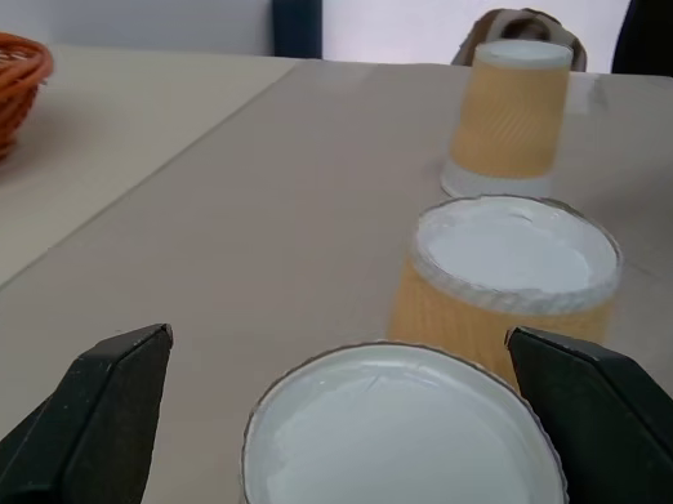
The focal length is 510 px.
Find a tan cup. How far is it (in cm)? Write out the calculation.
Location: (451, 312)
Edge pixels: (410, 252), (608, 318)
Span in the image = sqrt((608 - 410)^2 + (318 - 252)^2) = 209 px
Physical span: about 5.6 cm
Distance = focal length * physical span / span in the image = 510 * 5.6 / 209 = 13.7 cm
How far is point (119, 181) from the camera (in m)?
0.363
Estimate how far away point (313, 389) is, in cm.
9.0
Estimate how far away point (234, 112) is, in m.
0.475
